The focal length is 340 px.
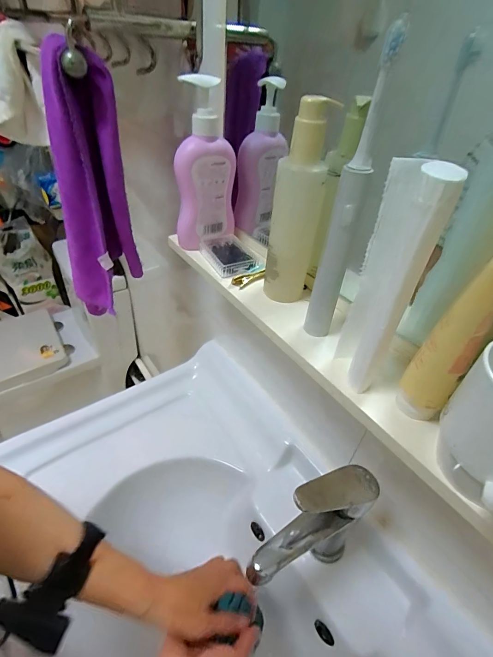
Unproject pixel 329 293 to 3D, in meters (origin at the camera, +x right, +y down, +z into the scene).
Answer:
(0.108, -0.045, 0.448)

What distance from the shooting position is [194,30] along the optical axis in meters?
0.457

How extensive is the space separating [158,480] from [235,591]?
10.32 inches

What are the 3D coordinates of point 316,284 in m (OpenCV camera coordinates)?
(0.091, -0.057, 0.443)

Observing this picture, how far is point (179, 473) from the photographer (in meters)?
0.622

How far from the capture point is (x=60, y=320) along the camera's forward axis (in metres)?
1.507

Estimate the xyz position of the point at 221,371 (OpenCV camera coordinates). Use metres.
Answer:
(-0.049, 0.086, 0.686)

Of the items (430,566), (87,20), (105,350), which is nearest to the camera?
(87,20)

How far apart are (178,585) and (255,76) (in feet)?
2.309

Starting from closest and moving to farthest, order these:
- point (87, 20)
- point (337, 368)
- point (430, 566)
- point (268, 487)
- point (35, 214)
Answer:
point (337, 368) < point (87, 20) < point (430, 566) < point (268, 487) < point (35, 214)

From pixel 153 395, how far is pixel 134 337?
81.9cm

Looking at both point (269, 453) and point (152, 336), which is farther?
point (152, 336)

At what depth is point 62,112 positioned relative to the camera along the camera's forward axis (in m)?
0.439

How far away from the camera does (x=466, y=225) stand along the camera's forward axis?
325 millimetres

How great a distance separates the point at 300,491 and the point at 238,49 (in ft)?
2.052

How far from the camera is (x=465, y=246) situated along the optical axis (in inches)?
13.58

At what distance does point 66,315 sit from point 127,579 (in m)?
1.393

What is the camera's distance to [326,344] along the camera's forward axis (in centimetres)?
35.1

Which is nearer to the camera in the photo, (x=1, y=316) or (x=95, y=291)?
(x=95, y=291)

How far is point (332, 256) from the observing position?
40.8 cm

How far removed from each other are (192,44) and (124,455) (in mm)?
652

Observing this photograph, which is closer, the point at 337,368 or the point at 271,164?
the point at 337,368

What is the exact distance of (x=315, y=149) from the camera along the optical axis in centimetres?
33.0
